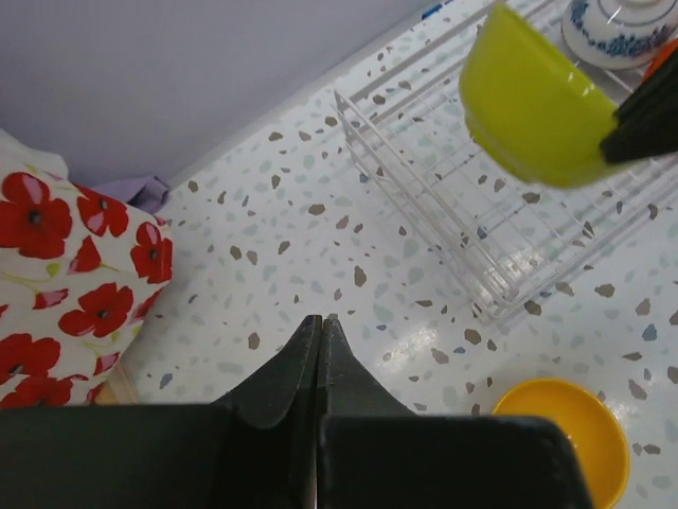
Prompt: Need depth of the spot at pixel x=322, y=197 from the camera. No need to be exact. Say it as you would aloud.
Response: fifty-two centimetres

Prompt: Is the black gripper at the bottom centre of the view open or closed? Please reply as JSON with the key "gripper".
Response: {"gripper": "closed"}

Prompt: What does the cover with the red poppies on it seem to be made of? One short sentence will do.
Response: It seems to be made of fabric.

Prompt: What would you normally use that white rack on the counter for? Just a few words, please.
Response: Holding and drying dishes

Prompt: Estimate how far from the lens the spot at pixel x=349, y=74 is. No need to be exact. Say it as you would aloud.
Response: fifty-seven centimetres

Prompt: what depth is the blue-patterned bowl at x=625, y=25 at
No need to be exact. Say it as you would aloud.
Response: forty-three centimetres

